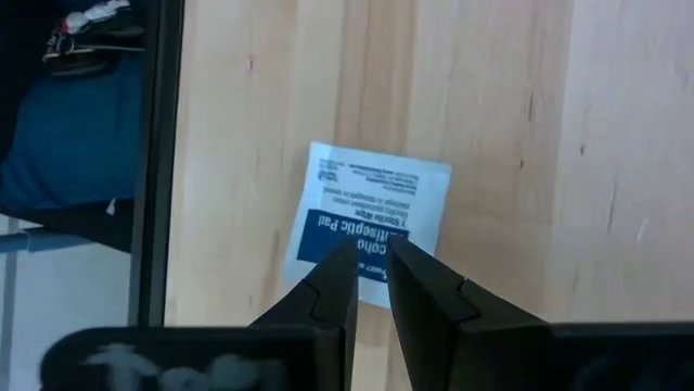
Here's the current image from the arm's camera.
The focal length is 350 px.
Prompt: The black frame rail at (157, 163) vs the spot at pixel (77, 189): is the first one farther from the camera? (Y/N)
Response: N

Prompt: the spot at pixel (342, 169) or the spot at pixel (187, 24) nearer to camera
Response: the spot at pixel (342, 169)

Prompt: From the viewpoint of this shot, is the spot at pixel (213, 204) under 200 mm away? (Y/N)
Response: Y

